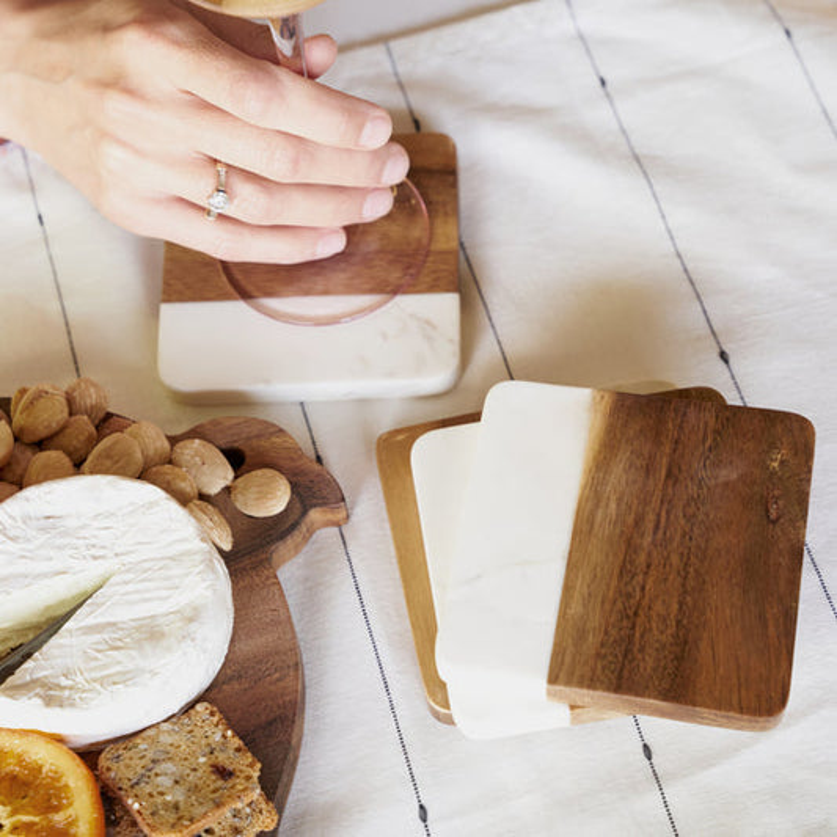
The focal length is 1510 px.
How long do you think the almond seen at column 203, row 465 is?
Approx. 20 millimeters.
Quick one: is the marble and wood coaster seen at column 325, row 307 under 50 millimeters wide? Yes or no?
No.
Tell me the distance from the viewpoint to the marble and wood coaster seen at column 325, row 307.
Approx. 516 millimeters.
